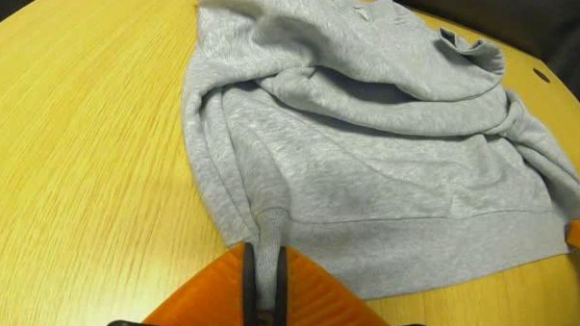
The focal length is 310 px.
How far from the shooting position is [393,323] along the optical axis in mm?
139

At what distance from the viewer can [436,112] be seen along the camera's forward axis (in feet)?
0.81

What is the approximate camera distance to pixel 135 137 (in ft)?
0.59

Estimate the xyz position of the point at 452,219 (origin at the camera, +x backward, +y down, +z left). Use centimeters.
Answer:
(-18.4, 4.6, -10.9)

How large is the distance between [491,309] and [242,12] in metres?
0.32

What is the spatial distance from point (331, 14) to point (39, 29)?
1.053 ft

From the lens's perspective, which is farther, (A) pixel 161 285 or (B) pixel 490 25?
(B) pixel 490 25

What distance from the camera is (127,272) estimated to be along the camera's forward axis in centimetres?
13.0

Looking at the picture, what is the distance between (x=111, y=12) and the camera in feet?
0.91

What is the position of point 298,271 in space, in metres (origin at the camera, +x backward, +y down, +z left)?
(-0.123, 0.053, -0.004)

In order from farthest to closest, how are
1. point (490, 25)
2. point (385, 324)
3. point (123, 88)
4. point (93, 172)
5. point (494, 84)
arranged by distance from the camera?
point (490, 25)
point (494, 84)
point (123, 88)
point (93, 172)
point (385, 324)

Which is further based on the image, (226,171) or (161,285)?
(226,171)

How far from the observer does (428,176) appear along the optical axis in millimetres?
204

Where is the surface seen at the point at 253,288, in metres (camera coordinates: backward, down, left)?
(-0.109, 0.055, 0.013)

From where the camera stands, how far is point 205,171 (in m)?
0.17

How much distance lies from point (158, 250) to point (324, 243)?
86 mm

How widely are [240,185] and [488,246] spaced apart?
174mm

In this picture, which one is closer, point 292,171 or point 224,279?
point 224,279

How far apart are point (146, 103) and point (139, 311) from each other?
0.516ft

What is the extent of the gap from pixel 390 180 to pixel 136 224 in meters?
0.15

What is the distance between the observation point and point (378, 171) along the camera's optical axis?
0.650 feet

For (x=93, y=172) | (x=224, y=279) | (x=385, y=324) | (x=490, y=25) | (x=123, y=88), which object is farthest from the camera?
(x=490, y=25)

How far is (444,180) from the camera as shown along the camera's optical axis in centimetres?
20.4
